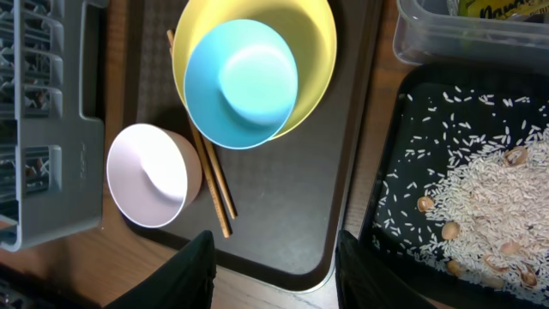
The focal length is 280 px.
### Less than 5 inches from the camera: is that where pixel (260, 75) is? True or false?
False.

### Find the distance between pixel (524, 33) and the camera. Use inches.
5.8 inches.

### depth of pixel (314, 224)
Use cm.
29.8 centimetres.

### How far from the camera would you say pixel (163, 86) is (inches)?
13.8 inches.

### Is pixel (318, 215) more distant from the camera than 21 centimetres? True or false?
True.

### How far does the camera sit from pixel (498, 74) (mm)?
222 millimetres.

